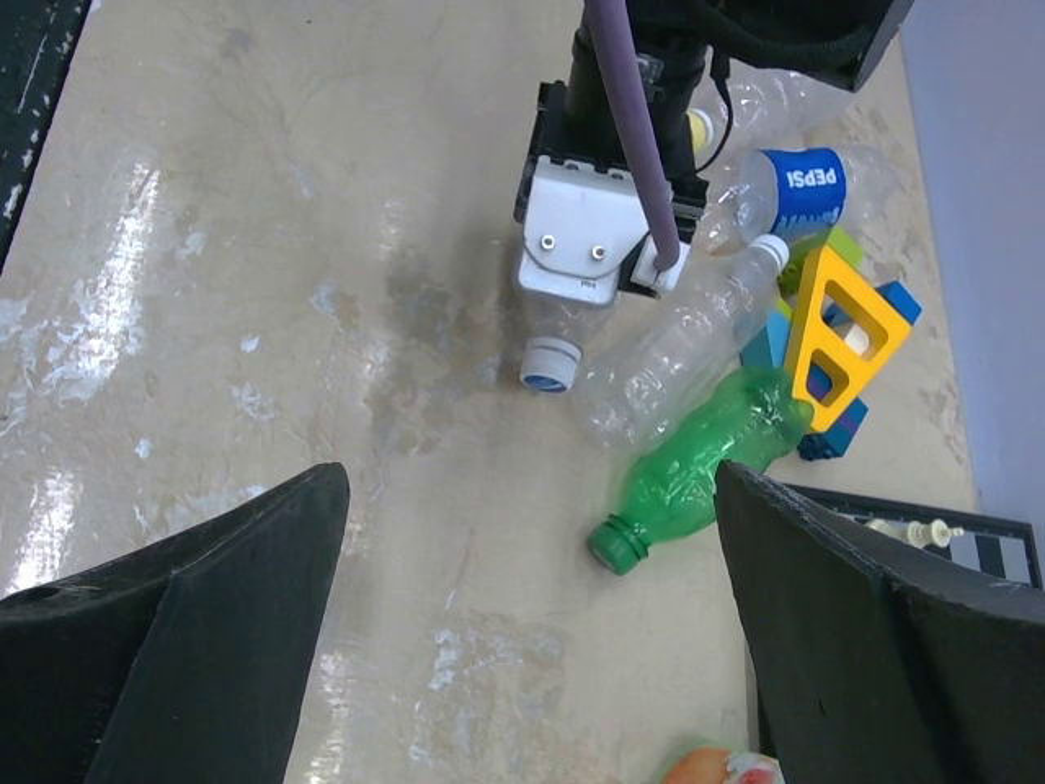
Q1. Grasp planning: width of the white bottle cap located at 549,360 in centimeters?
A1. 3.1

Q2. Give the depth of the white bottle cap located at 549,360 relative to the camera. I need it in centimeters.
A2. 36.5

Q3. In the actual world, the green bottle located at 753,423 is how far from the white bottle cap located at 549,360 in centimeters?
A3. 12.9

